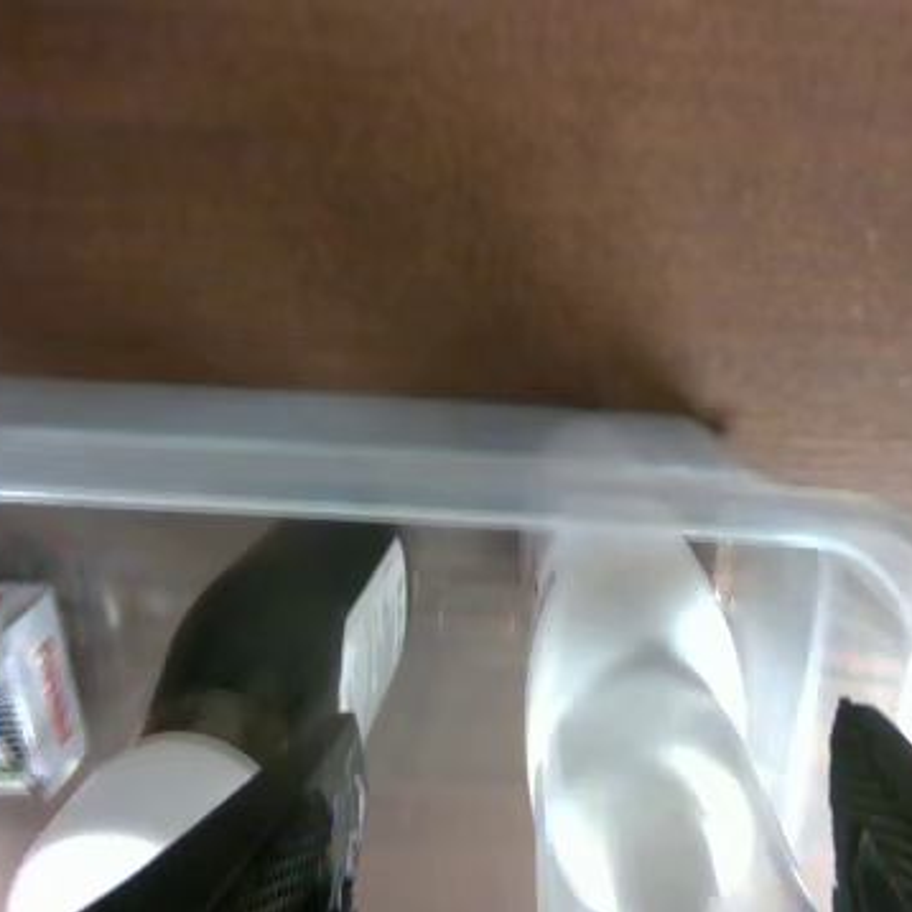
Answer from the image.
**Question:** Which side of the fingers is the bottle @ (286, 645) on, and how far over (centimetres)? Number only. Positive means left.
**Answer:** 4.9

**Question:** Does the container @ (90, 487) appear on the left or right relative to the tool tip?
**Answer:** left

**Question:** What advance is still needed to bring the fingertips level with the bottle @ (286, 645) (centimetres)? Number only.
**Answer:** 4.6

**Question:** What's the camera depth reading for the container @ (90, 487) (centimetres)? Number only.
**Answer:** 11.1

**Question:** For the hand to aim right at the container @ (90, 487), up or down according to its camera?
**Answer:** up

